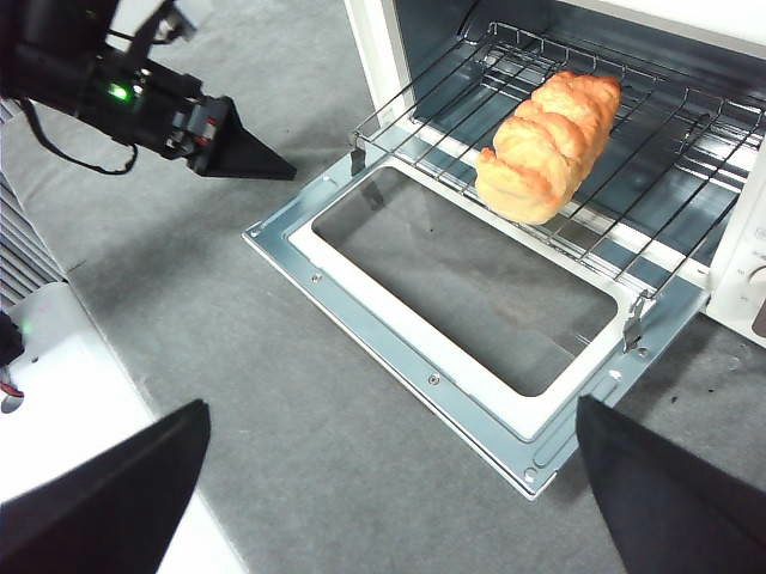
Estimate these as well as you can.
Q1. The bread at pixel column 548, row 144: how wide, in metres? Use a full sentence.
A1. A grasp on the bread at pixel column 548, row 144 requires a jaw opening of about 0.058 m.

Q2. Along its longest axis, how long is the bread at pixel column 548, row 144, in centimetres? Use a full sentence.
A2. Physically, the bread at pixel column 548, row 144 is about 10.6 cm in length.

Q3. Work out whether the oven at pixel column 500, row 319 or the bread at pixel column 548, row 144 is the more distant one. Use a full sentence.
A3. Checking the oven at pixel column 500, row 319 against the bread at pixel column 548, row 144, the farther from the camera turns out to be the oven.

